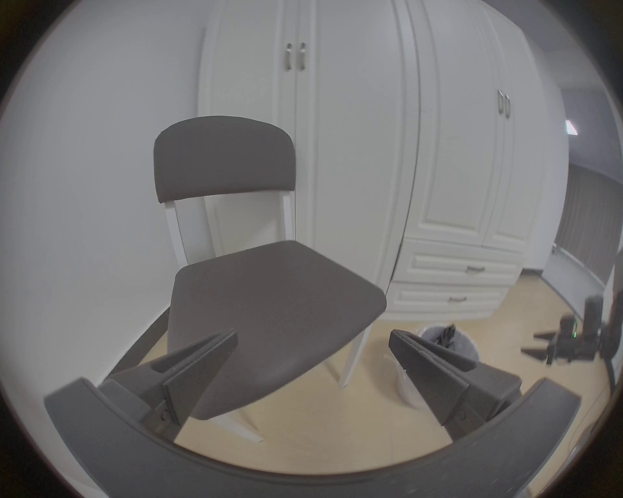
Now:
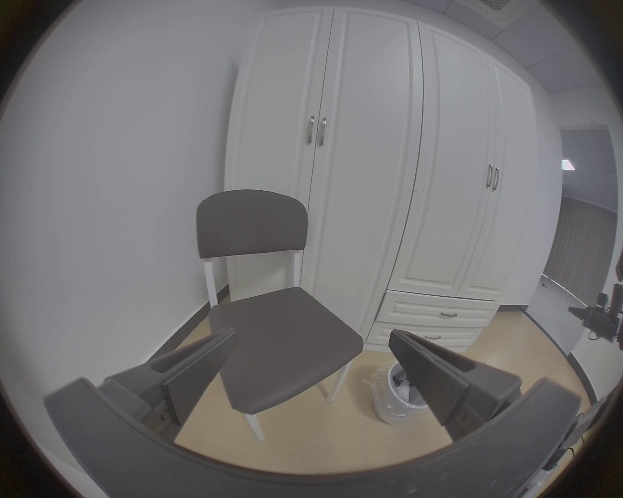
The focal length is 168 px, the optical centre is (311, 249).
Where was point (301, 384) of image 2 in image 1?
[289, 364]
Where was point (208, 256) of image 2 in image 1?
[169, 199]
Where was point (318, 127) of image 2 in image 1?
[297, 53]
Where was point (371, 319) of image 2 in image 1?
[386, 277]
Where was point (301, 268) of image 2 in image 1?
[294, 217]
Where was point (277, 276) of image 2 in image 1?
[268, 231]
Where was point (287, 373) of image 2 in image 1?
[264, 347]
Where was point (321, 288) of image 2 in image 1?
[322, 243]
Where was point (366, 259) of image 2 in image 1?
[373, 199]
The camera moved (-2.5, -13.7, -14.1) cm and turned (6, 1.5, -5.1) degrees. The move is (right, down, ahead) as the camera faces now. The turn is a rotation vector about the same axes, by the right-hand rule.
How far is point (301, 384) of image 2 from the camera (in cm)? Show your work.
Same point in image 1: (289, 364)
Lens distortion: too large to triangulate
Estimated depth ≈ 31.0 cm
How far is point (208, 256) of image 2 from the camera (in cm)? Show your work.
Same point in image 1: (169, 199)
Lens distortion: too large to triangulate
Estimated depth ≈ 45.8 cm
